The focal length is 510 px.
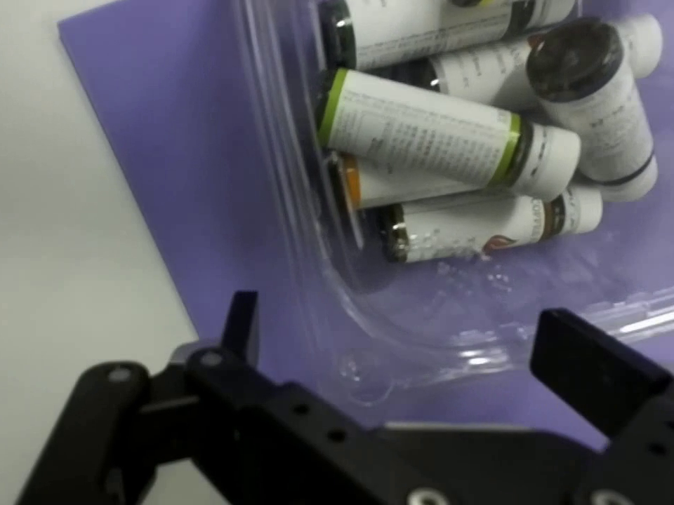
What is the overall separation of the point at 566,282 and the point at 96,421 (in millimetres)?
200

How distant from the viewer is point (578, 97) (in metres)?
0.15

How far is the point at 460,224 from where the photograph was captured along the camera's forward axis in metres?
0.19

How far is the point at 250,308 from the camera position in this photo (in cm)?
14.1

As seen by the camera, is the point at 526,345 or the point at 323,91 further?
the point at 526,345

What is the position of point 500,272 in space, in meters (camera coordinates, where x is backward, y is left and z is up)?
(-0.222, -0.069, -0.008)

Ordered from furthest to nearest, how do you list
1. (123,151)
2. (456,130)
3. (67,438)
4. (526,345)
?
(526,345)
(123,151)
(456,130)
(67,438)

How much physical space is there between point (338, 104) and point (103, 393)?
0.346 ft

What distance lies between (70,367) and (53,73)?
0.382 feet

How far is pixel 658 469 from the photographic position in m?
0.08

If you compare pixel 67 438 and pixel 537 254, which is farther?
pixel 537 254

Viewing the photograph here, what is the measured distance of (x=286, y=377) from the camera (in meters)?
0.23

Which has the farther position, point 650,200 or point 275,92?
point 650,200

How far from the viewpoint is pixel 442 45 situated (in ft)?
0.55

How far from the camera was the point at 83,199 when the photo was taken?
18.6 centimetres

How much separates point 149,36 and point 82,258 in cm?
8.6

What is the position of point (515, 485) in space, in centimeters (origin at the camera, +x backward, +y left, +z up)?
(-8.5, -2.9, -3.8)

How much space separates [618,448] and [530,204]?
0.12m

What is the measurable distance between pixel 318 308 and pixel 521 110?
4.21 inches

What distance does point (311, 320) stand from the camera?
21.8 centimetres

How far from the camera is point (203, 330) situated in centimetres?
21.1

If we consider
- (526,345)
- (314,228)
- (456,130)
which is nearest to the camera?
(456,130)

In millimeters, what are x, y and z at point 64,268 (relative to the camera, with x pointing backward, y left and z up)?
(-194, 106, -6)
